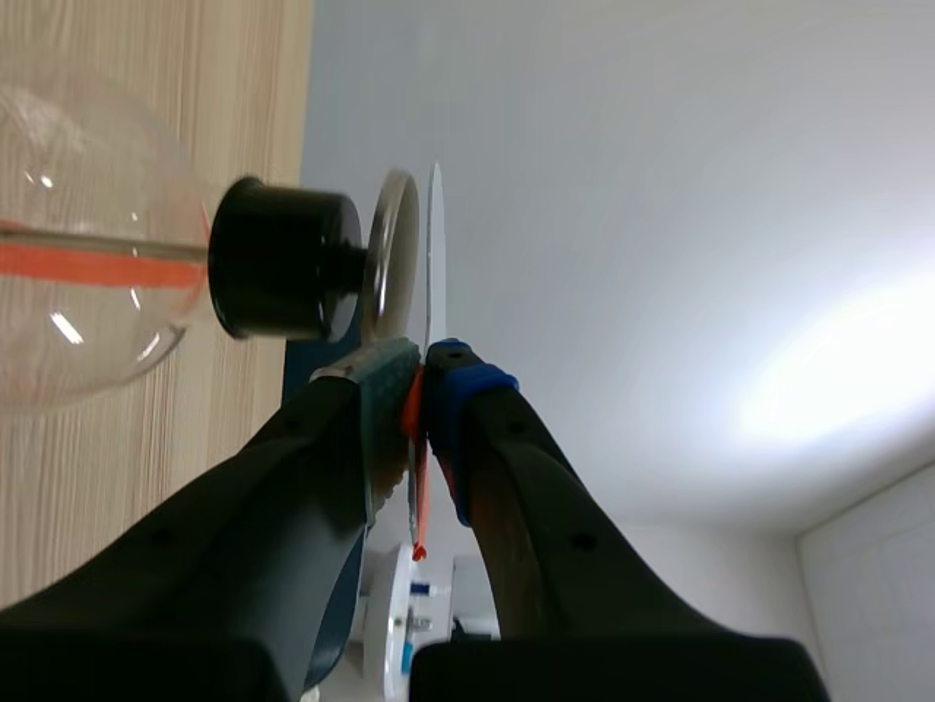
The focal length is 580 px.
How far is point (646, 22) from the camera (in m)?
0.841
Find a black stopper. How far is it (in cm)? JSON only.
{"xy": [287, 259], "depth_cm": 12.3}
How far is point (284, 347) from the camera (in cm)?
52.2
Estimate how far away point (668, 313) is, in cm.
137.1
